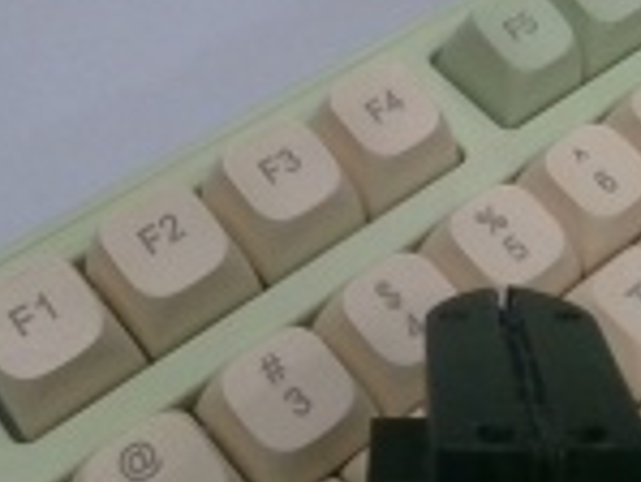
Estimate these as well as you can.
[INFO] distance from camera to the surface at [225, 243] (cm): 12.7
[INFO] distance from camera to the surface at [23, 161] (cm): 18.8
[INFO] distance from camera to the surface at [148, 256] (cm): 12.5
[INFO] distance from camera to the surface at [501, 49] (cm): 14.7
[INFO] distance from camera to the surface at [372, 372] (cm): 11.9
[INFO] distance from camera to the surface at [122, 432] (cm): 11.9
